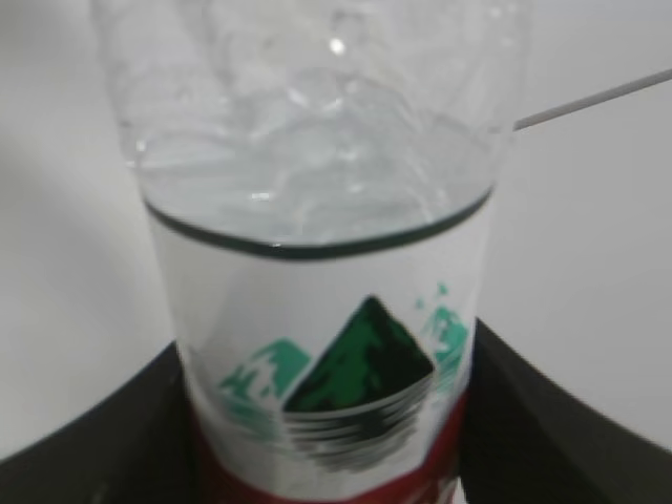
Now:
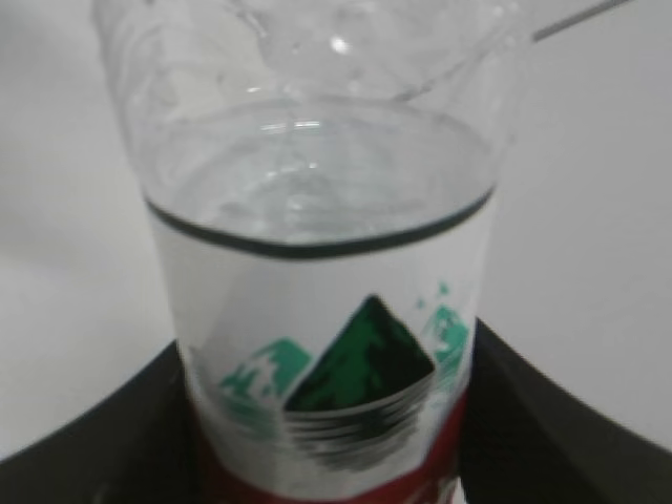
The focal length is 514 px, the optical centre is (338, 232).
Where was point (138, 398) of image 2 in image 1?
on the gripper
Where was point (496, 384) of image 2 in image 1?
on the gripper
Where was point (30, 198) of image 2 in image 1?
[127, 203]
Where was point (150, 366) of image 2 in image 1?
on the gripper
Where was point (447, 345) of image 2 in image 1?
on the gripper
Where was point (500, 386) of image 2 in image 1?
on the gripper
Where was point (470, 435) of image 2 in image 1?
on the gripper
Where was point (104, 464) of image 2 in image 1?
on the gripper
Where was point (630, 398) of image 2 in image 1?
out of view
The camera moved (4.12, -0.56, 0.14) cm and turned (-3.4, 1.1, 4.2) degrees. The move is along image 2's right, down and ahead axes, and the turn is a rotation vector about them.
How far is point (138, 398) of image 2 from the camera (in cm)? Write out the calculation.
Match in image 1: it moves with the camera, so can't triangulate
Depth ≈ 8.2 cm
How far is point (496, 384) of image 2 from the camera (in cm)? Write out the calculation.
Match in image 1: it moves with the camera, so can't triangulate
Depth ≈ 8.5 cm
